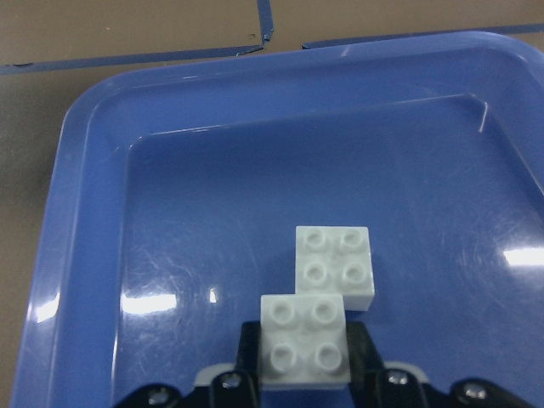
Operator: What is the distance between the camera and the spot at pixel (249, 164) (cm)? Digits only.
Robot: 22
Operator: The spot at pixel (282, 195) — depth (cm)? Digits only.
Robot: 21
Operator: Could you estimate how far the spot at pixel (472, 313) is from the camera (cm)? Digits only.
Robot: 17
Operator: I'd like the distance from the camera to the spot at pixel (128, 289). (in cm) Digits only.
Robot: 18
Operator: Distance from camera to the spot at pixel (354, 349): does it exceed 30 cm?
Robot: No.
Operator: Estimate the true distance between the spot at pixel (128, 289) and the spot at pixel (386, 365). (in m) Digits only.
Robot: 0.12
